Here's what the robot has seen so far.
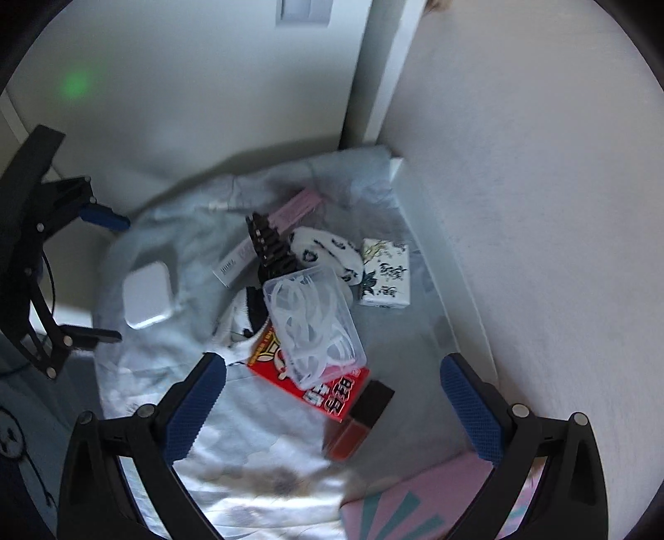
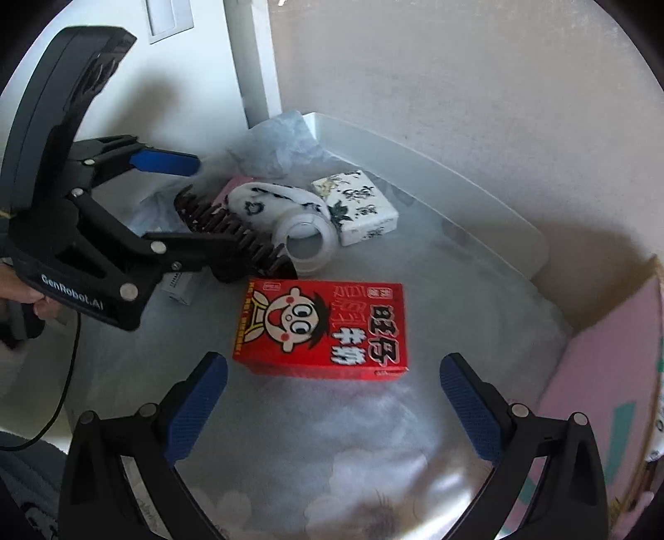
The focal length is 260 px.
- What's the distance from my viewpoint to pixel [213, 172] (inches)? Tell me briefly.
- About 7.5 in from the camera.
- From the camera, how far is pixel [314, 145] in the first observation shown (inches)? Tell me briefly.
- Looks like 11.1 in.
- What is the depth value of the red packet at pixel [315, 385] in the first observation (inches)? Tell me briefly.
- Depth: 6.7 in.
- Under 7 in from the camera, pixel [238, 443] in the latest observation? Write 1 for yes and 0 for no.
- 1
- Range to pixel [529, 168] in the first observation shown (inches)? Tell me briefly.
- About 4.5 in from the camera.
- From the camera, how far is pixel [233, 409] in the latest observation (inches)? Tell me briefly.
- I'd estimate 4.7 in.
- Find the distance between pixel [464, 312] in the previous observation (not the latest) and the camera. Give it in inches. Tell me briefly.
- I'd say 8.3 in.
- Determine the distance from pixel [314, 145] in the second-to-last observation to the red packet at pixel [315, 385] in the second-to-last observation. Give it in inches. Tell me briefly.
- approx 10.4 in
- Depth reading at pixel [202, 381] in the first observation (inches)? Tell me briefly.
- It's 3.2 in away.
